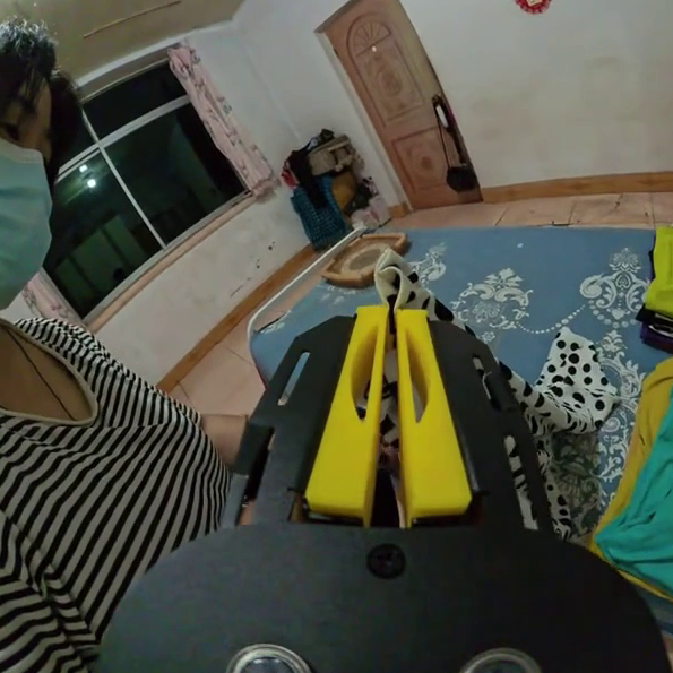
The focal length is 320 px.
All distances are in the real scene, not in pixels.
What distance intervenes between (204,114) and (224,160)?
0.624 metres

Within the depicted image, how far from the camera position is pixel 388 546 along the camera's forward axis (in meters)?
0.049

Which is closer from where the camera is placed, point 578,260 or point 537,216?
point 578,260

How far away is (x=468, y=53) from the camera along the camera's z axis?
177.1 centimetres

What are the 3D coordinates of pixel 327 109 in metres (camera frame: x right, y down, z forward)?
(-0.192, -2.600, 3.109)

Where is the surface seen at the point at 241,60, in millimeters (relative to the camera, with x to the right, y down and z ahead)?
(-1383, -3471, 3083)

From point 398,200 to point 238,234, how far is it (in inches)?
75.90

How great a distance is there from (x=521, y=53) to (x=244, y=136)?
3.076 metres

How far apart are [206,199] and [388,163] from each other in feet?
7.255

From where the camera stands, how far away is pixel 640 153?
1.321m

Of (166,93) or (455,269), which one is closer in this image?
(455,269)

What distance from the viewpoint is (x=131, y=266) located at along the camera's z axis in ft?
10.459

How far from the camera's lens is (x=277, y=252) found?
3.829 metres

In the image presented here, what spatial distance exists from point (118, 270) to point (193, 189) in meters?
1.284

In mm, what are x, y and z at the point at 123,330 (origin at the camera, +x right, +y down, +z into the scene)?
(-2238, -33, 2966)

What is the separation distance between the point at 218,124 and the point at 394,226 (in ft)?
7.902

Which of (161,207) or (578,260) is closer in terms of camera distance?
(578,260)

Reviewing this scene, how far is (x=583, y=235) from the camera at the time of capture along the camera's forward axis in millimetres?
831

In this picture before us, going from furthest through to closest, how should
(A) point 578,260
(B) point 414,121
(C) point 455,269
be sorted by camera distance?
(B) point 414,121, (C) point 455,269, (A) point 578,260

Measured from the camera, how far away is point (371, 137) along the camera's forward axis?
307.3 centimetres

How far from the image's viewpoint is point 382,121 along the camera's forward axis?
291.0cm

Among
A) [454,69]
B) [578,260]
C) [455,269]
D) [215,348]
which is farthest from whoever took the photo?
[215,348]

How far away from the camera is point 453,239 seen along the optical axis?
1.293m
